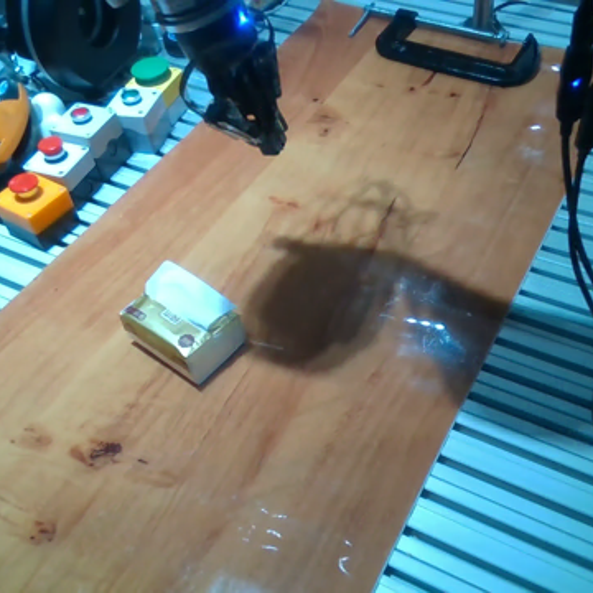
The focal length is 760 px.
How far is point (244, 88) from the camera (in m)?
0.769
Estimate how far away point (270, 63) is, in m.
0.817
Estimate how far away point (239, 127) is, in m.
0.775
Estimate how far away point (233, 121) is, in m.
0.765
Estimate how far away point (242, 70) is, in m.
0.775
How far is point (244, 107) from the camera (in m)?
0.796
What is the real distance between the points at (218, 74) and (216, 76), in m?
0.002
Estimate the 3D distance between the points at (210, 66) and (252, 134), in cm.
8.6
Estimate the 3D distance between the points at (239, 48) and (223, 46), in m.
0.017
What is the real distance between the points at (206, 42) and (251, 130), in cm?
10.6
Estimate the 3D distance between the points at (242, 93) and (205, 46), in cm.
6.8
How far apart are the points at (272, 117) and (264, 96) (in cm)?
2.8
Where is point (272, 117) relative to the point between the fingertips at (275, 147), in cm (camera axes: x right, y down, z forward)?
0.0, -2.7, -2.7
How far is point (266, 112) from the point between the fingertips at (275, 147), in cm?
4.3
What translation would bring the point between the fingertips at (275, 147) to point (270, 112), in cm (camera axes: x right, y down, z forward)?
-0.2, -3.2, -3.0
